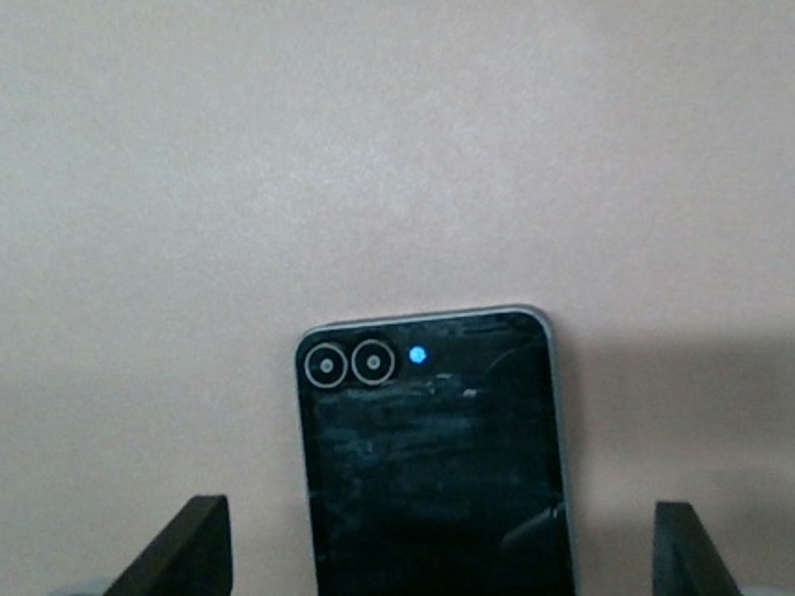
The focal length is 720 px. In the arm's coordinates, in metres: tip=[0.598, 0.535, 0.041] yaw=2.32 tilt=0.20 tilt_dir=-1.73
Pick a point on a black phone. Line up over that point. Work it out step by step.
Black phone: at (434, 466)
Going straight down, the gripper lands at: (470, 479)
Offset right in the picture ≈ -0.010 m
Offset up in the picture ≈ 0.004 m
Picture right, in the arm's axes = (cos(yaw), sin(yaw)) = (cos(2.32), sin(2.32)) = (-0.681, 0.732)
Picture up, in the arm's axes = (-sin(yaw), cos(yaw)) = (-0.732, -0.681)
Move = offset right · picture right + offset up · picture up = -0.010 · (-0.681, 0.732) + 0.004 · (-0.732, -0.681) = (0.004, -0.010) m
Target = tip + move = (0.598, 0.535) + (0.004, -0.010) = (0.602, 0.525) m
Distance to move = √(0.004² + (-0.010)²) = 0.011 m
Already lined up (within 0.02 m)? 0.011 < 0.02, so yes
